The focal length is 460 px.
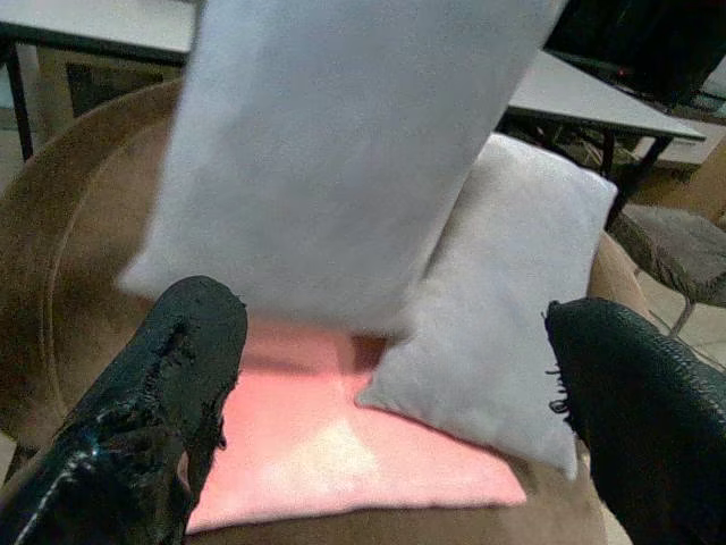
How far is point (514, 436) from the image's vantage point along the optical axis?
1.639ft

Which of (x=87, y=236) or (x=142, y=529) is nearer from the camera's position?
(x=142, y=529)

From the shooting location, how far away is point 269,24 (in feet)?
1.055

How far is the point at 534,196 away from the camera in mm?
567

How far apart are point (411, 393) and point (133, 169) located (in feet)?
1.276

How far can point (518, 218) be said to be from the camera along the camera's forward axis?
1.805 feet

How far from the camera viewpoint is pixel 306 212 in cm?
39.3

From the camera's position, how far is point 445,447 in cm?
50.6

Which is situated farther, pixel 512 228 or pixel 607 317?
pixel 512 228

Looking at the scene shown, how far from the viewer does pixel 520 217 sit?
21.70 inches

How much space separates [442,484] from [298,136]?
0.386 meters

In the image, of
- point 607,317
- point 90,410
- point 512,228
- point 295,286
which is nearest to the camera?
point 90,410

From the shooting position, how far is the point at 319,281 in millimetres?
446

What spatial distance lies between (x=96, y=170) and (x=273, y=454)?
0.343 meters

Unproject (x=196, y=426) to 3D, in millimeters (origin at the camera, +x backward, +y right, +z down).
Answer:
(-73, -26, 25)

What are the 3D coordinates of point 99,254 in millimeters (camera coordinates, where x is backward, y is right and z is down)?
(-484, -275, -15)

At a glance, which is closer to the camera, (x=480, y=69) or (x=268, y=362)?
(x=480, y=69)

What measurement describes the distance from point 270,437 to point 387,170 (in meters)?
0.272

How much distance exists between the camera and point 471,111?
38.7 centimetres

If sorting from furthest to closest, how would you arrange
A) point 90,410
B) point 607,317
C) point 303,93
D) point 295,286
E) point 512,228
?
point 512,228 → point 295,286 → point 303,93 → point 607,317 → point 90,410

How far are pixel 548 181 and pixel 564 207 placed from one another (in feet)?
0.126

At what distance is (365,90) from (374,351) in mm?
308

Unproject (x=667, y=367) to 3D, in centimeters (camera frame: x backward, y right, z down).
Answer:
(-7.1, 4.7, 1.5)
